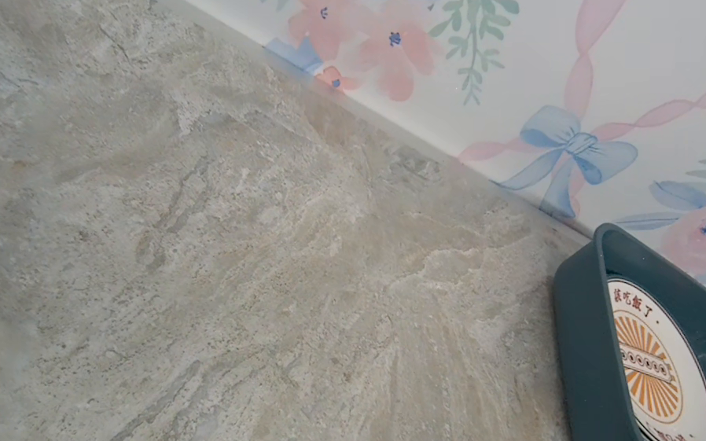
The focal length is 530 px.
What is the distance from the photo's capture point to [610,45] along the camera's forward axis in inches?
19.59

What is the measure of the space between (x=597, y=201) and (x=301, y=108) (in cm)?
39.7

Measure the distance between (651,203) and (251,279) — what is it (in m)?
0.530

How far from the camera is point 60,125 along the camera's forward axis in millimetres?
330

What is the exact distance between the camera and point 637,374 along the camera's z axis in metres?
0.499

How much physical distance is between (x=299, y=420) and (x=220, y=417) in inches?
1.98

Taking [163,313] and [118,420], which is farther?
[163,313]

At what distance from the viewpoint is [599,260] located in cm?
48.0

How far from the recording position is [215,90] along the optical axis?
0.416 meters

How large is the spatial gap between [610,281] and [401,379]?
11.21 inches

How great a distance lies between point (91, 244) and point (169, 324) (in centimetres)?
6.1

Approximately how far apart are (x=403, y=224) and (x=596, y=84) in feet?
0.793

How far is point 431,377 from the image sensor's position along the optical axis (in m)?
0.395

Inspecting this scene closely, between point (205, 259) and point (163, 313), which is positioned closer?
point (163, 313)

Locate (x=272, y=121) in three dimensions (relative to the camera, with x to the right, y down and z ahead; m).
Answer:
(-0.064, -0.072, 0.434)

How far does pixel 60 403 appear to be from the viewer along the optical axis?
254mm

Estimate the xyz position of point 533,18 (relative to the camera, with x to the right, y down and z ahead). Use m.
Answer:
(0.160, -0.165, 0.482)

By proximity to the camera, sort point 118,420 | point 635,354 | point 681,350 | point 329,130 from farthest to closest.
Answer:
point 681,350
point 635,354
point 329,130
point 118,420

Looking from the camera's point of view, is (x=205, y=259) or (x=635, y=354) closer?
(x=205, y=259)

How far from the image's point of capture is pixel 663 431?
0.471 meters

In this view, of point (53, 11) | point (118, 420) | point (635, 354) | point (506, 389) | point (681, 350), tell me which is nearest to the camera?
point (118, 420)

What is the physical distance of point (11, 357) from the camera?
0.253 m

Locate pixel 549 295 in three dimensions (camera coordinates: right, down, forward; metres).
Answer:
(0.204, 0.074, 0.539)
